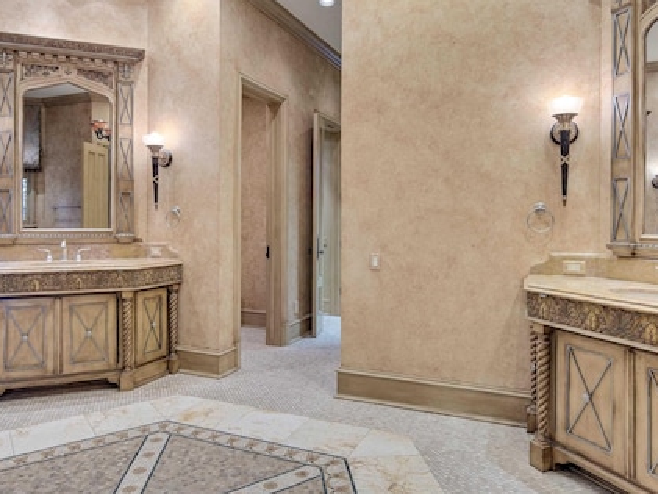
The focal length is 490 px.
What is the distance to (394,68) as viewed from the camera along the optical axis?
367cm

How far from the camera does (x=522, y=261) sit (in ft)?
10.9

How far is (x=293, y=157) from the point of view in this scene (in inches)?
221

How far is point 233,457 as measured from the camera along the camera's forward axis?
2907 mm

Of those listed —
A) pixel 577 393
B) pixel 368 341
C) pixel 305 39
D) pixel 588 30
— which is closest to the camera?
pixel 577 393

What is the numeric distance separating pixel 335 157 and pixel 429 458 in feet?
15.1

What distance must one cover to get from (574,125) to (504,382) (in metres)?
1.78

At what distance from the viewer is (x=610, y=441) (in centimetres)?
241

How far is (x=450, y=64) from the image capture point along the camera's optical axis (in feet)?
11.4

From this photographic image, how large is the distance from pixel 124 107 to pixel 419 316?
3.28 metres

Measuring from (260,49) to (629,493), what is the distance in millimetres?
4607

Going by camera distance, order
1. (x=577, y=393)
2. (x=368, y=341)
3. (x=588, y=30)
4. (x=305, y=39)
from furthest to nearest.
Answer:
(x=305, y=39) > (x=368, y=341) > (x=588, y=30) > (x=577, y=393)

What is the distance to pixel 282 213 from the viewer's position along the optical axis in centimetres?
547

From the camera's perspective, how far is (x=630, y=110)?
2870 mm

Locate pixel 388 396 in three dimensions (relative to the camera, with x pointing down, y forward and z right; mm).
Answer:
(1124, 3759, 453)

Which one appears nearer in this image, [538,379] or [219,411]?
[538,379]

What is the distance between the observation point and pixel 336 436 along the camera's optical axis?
3.17 metres

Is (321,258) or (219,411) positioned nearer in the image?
(219,411)

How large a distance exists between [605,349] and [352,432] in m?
1.62

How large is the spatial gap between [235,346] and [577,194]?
10.5ft

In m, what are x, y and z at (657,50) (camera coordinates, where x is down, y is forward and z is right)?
(-1.15, 2.80, 1.92)

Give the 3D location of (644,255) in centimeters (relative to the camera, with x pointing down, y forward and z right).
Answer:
(5, 287, 186)
